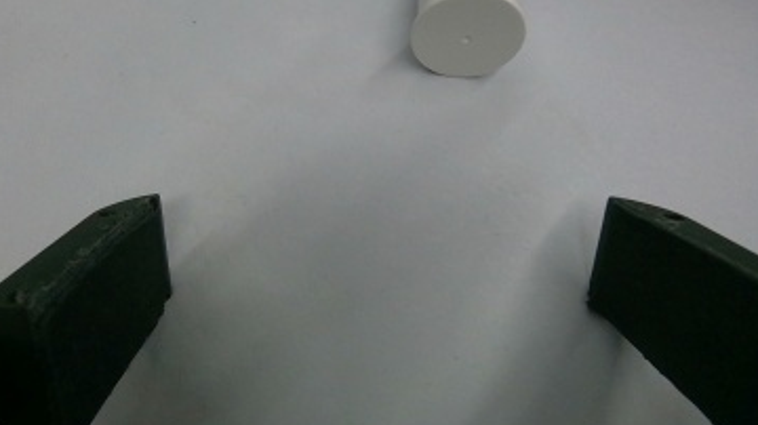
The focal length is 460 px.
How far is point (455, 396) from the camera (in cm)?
9.1
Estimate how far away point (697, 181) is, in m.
0.111
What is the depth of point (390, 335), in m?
0.096
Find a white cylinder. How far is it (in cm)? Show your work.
Location: (468, 32)
Opposite edges: (420, 3), (516, 3)
Size in pixels = 516 − 420 = 96 px
Physical size ≈ 2.2 cm
Depth = focal length × physical size ÷ size in pixels = 460 × 2.2 ÷ 96 = 10.5 cm
